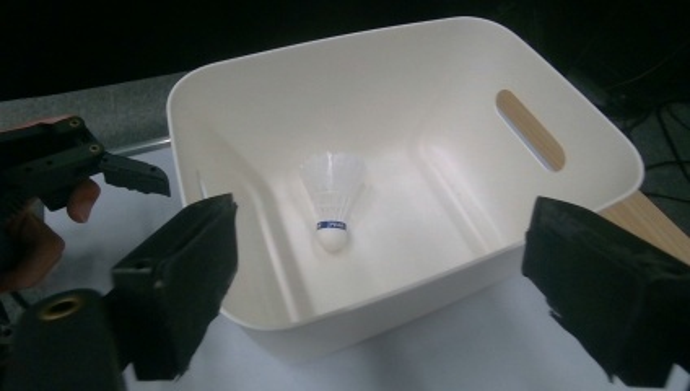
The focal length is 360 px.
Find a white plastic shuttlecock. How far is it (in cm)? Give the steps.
Position in the image: (331, 173)
Endpoints: (316, 233), (336, 154)
Size in the image = √((336 − 316)² + (233 − 154)²) = 81 px
Physical size ≈ 7.1 cm
Distance from the camera = focal length × physical size / size in the image = 360 × 7.1 / 81 = 31.6 cm
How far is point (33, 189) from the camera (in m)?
0.195
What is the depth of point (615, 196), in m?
0.201
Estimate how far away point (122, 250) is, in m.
0.317
